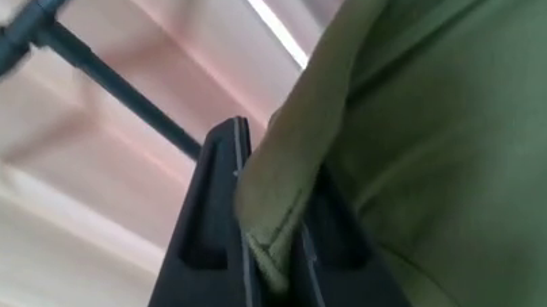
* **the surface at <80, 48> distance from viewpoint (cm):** 37.3
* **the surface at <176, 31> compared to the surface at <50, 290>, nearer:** surface at <176, 31>
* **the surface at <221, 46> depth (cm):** 63.8
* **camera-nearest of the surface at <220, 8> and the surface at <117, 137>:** surface at <220, 8>
